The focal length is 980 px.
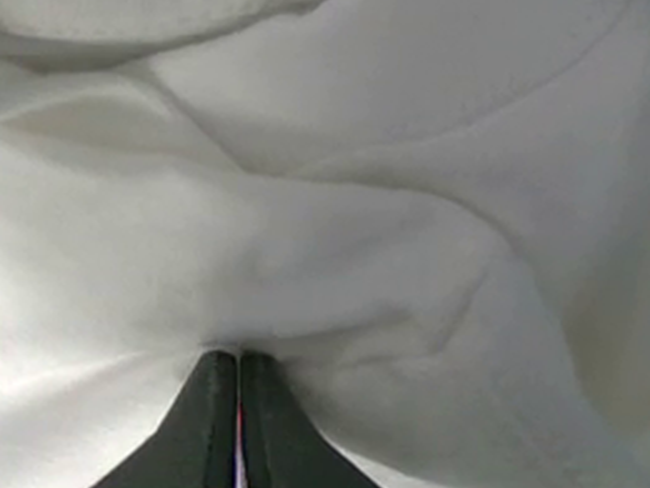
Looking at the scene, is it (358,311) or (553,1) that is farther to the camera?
(358,311)

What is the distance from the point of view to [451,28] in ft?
0.356

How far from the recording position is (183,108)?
11.7 cm

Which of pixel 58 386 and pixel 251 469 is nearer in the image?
pixel 251 469

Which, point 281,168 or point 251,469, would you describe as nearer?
point 251,469

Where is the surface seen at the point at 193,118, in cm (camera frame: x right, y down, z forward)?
(-1.6, -1.5, 11.8)

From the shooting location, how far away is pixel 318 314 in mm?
134

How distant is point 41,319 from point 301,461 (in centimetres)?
5.7

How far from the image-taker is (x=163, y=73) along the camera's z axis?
0.374ft

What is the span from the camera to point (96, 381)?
148 millimetres

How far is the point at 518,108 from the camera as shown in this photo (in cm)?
11.5

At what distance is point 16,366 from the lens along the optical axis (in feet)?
0.486

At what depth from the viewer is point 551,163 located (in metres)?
0.119

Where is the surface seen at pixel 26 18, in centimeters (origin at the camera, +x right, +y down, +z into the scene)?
(-3.4, -2.6, 11.0)

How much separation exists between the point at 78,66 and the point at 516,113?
0.052 metres

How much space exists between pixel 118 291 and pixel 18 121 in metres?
0.029

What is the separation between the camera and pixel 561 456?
139mm

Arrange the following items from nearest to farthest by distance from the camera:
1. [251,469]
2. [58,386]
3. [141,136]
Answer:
[251,469] < [141,136] < [58,386]

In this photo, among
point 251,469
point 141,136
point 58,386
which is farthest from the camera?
point 58,386

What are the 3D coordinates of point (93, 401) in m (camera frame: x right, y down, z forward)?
(-0.036, 0.025, 0.151)

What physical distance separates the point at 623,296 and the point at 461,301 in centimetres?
2.1

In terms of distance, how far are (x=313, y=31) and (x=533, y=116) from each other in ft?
0.090

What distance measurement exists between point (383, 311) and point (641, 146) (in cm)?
3.9
